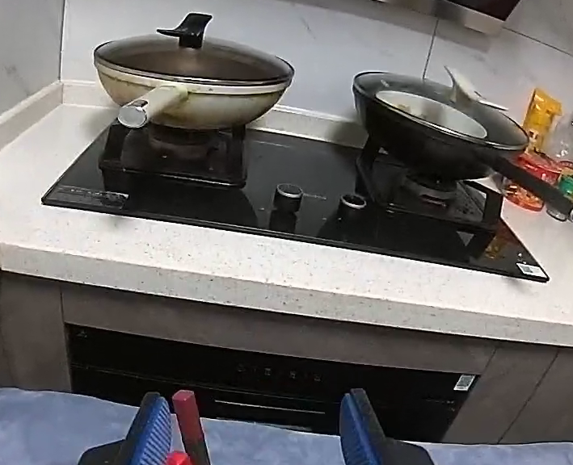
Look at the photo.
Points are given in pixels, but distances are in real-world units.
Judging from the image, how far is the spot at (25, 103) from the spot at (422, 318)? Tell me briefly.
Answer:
About 77.0 cm.
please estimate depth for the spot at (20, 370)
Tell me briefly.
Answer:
About 63.0 cm from the camera.
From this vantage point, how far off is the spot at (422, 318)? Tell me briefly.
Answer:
59.4 cm, roughly.
